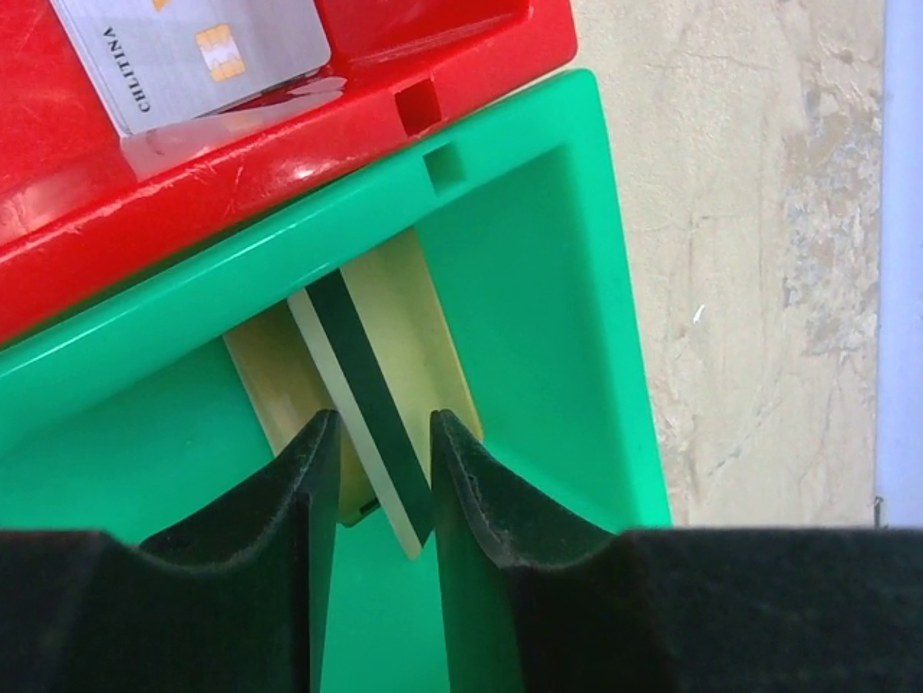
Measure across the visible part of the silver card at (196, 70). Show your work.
Actual size ≈ 5.2 cm
Edges: (85, 70), (316, 70)
Size in pixels = 316 - 85 = 231 px
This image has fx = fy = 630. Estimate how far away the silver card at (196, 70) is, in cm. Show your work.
Depth = focal length × actual size / size in pixels = 630 × 5.2 / 231 = 14.2 cm
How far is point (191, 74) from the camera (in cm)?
14.2
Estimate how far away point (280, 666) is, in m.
0.07
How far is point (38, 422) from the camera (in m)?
0.08
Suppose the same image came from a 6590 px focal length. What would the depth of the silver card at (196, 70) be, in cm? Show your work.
Depth = focal length × actual size / size in pixels = 6590 × 5.2 / 231 = 148.3 cm
